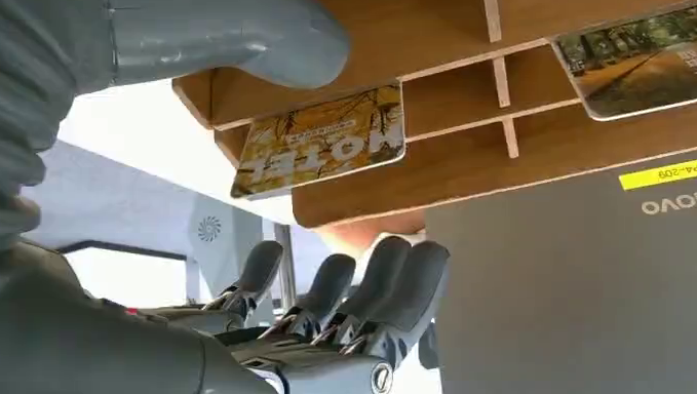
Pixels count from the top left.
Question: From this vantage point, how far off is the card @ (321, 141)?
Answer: 138 mm

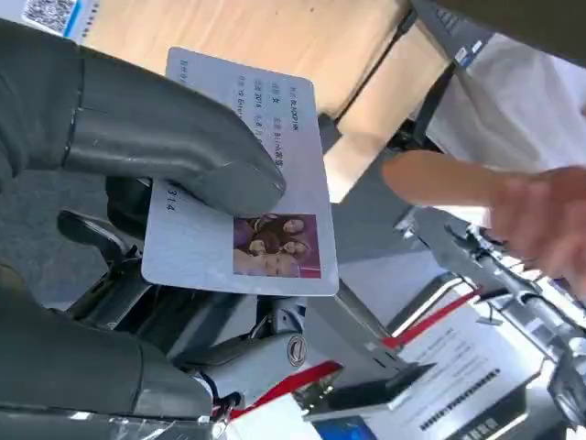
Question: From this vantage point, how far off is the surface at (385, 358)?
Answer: 1486 mm

